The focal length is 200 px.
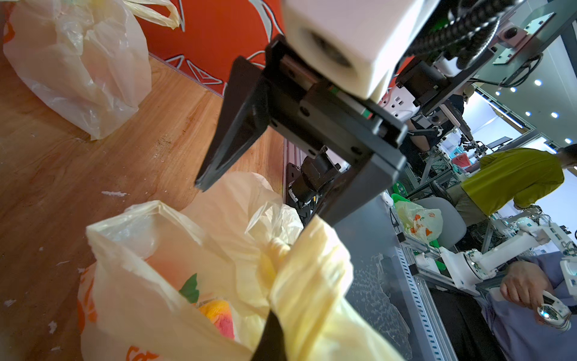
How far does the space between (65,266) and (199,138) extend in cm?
28.9

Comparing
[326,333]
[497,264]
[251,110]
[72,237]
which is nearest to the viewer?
[326,333]

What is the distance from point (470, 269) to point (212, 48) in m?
1.133

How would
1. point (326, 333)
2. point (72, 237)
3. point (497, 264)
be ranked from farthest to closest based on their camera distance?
point (497, 264) → point (72, 237) → point (326, 333)

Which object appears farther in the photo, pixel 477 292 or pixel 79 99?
pixel 477 292

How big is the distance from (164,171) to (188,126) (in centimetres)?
13.6

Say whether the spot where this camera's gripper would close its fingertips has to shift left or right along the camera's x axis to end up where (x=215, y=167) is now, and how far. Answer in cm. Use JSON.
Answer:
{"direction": "left", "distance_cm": 5.1}

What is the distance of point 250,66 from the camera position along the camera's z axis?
5.29 inches

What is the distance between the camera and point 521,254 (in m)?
0.697

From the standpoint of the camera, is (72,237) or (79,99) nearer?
(72,237)

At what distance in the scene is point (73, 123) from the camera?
304 mm

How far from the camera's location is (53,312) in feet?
0.692

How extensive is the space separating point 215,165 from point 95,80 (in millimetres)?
304

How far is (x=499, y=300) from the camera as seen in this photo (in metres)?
0.723

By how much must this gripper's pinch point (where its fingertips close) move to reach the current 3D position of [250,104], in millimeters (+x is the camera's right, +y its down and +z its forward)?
(-28, -94, 39)

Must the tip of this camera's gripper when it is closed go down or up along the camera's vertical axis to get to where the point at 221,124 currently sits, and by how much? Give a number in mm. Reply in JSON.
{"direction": "up", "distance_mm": 80}

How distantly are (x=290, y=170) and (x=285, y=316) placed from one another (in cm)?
51.2

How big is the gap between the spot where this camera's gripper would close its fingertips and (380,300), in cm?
52.7

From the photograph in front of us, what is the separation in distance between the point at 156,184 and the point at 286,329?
0.362 metres

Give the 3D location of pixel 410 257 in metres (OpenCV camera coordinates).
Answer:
(0.423, 0.274, 0.719)

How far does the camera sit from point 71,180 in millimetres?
280

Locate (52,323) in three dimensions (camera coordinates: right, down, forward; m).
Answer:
(-0.245, 0.142, 0.206)

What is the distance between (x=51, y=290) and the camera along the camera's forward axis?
218mm

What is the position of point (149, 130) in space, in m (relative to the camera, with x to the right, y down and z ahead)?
(-0.279, -0.081, 0.394)

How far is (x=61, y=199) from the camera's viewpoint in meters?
0.263

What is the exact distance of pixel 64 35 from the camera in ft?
0.844
